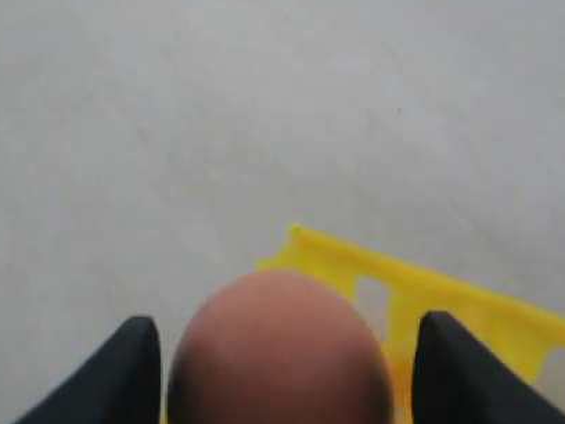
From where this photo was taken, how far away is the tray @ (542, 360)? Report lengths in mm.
183
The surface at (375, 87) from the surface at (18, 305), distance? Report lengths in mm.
147
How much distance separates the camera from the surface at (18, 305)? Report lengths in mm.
209
